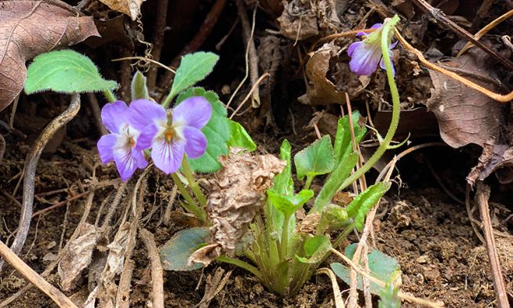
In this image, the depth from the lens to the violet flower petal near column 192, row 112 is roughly 18 cm.
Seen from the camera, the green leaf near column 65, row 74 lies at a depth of 19 cm.
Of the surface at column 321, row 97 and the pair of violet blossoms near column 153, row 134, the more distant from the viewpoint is the surface at column 321, row 97.
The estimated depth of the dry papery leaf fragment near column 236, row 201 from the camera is 19 cm.
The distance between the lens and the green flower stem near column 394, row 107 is 20 cm.
